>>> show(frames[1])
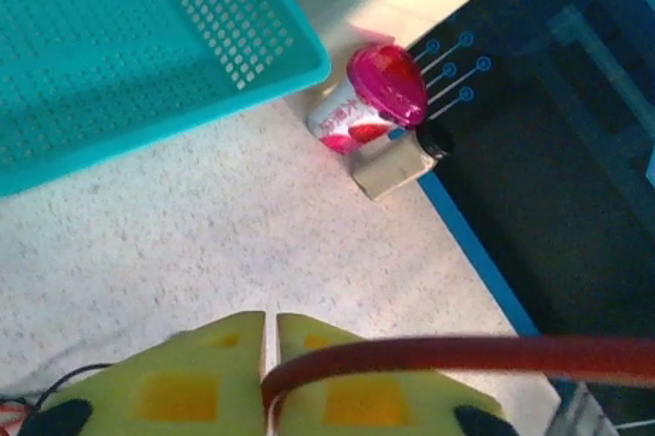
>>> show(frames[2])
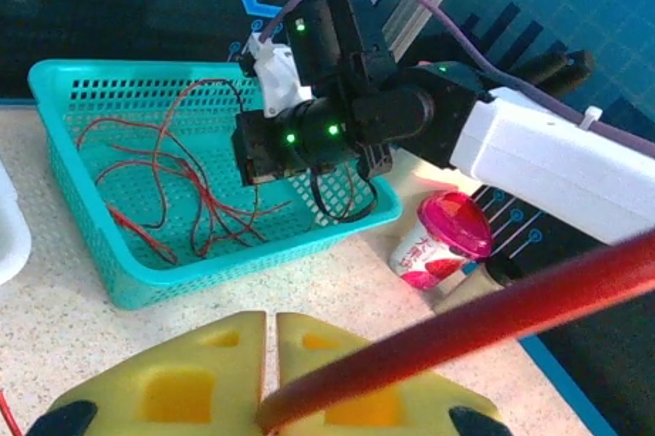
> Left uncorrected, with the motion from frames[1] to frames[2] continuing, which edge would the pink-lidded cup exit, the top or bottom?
Bottom.
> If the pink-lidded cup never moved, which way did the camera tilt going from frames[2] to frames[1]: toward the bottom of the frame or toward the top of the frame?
Toward the bottom of the frame.
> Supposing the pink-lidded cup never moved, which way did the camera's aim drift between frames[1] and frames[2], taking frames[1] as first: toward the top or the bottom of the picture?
The top.
